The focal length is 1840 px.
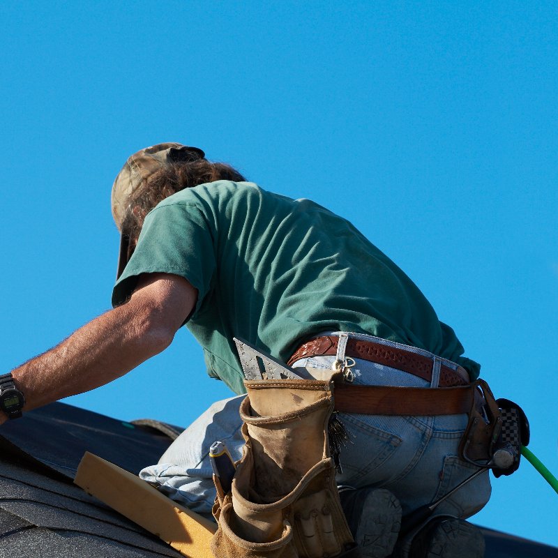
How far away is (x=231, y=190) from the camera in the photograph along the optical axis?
7.08 meters

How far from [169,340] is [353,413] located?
2.19 ft

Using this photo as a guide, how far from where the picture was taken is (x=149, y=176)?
8.14 meters

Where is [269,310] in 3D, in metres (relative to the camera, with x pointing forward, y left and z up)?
(6.66, 0.03, -0.11)

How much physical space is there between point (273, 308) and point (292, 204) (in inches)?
24.8

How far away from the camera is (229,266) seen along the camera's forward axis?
6863 millimetres

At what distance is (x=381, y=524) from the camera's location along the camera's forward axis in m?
5.77

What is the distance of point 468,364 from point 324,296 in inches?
29.5

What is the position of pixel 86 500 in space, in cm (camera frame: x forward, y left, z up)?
(624, 65, -75)

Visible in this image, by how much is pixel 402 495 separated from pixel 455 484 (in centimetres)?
20

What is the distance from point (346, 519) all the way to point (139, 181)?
302 centimetres

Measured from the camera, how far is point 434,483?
6277 millimetres

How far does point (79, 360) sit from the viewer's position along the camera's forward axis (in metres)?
5.81

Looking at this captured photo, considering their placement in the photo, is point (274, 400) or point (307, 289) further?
point (307, 289)

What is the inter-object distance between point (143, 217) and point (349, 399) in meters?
2.45

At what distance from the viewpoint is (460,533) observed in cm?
592

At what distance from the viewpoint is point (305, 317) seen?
6363mm

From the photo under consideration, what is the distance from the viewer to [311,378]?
19.4ft

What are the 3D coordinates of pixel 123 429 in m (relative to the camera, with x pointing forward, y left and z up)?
(12.19, 1.03, -0.99)

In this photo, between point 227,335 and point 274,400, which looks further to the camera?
point 227,335
